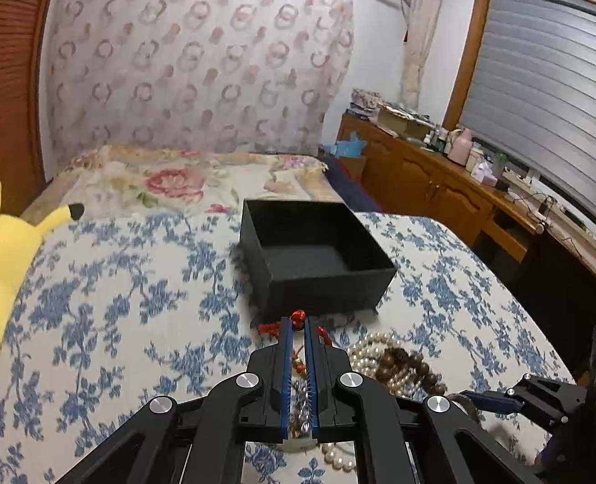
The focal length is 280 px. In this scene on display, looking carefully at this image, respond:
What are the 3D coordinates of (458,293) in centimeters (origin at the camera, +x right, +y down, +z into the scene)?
(22.5, 7.1, 34.2)

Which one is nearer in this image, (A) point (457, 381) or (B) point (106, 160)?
(A) point (457, 381)

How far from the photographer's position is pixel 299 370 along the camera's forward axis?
199 millimetres

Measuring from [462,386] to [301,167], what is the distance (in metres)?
1.32

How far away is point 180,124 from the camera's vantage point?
5.854ft

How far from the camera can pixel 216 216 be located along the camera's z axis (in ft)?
1.20

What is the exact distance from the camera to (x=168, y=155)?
1244mm

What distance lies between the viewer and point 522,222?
3.231 feet

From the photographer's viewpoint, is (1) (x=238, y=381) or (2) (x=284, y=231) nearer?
(1) (x=238, y=381)

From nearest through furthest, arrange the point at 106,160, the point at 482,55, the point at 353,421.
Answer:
the point at 353,421
the point at 106,160
the point at 482,55

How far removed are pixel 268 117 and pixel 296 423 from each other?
2.15 metres

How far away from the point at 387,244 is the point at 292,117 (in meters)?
1.95

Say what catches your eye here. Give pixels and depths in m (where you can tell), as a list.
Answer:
- red cord bracelet (298, 319)
- open black box (317, 256): 0.341 m
- wooden cabinet (435, 183): 1.453 m

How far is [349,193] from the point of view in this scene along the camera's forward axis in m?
1.28

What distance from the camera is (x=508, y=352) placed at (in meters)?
0.26

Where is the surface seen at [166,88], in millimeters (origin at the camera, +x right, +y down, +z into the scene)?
(-914, -1084, 1588)

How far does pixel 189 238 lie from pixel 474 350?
364 millimetres

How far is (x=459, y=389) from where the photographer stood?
21.5cm
